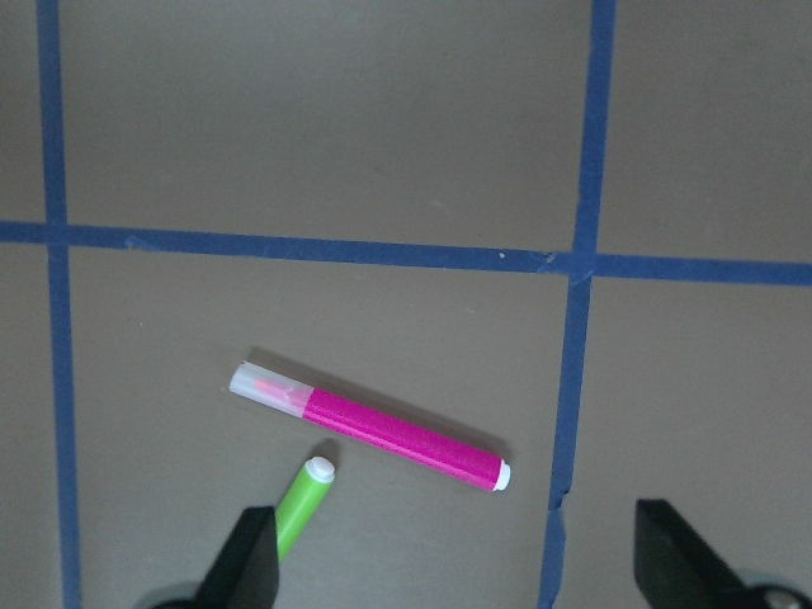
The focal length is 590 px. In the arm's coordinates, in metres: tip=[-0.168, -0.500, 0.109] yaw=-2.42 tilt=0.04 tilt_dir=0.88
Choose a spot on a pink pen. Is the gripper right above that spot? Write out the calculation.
Pink pen: at (475, 466)
Where the gripper would land: (445, 408)
Gap right in the image: about 0.012 m
Gap up in the image: about -0.023 m
Image right, in the arm's axes = (cos(yaw), sin(yaw)) = (cos(-2.42), sin(-2.42)) = (-0.751, -0.661)
Image up, in the arm's axes = (-sin(yaw), cos(yaw)) = (0.661, -0.751)
Move = gap right * image right + gap up * image up = 0.012 * (-0.751, -0.661) + (-0.023) * (0.661, -0.751) = (-0.024, 0.009) m
Target = tip + move = (-0.168, -0.500) + (-0.024, 0.009) = (-0.192, -0.491) m
Distance to move = sqrt((-0.024)^2 + 0.009^2) = 0.026 m
Lined up (within 0.02 m)? 0.026 >= 0.02, so no
